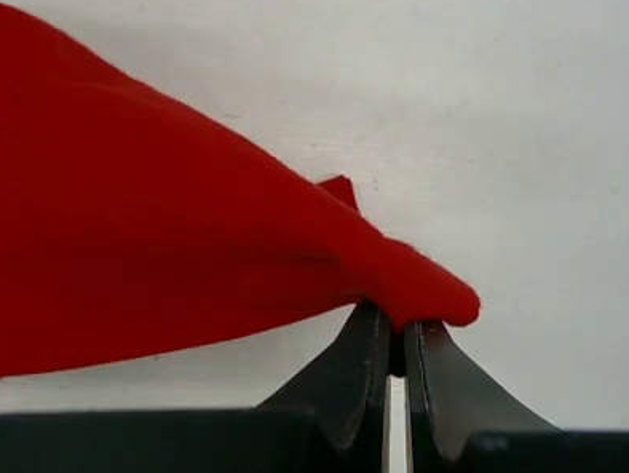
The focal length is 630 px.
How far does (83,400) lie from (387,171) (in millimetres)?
224

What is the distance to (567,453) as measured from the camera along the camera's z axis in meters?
0.031

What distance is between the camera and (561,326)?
41.5 cm

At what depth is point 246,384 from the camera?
1.276ft

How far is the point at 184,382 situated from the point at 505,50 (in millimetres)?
299

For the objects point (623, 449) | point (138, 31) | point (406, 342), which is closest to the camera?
point (623, 449)

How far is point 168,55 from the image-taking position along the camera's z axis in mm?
389

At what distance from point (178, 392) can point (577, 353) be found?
0.862ft

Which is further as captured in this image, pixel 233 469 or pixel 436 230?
pixel 436 230

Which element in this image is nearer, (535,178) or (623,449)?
(623,449)

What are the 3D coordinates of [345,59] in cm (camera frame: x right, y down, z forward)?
(2.1, -11.3, 40.3)

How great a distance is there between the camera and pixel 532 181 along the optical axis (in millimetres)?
416

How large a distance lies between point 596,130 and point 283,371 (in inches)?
10.68

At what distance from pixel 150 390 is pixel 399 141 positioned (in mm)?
214

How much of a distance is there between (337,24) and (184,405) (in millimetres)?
252

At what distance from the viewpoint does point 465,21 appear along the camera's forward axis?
41.3 centimetres

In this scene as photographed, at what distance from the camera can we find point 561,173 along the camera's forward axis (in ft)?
1.374

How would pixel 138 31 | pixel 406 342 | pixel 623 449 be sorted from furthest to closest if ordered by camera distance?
pixel 138 31 > pixel 406 342 > pixel 623 449

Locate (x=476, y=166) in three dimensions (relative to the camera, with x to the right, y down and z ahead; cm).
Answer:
(10.9, -4.7, 41.1)

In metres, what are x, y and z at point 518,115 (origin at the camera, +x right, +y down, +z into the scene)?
(0.140, -0.083, 0.416)

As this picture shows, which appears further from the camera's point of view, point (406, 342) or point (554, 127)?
point (554, 127)

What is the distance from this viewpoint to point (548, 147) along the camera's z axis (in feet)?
1.372

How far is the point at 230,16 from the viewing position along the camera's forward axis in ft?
1.295
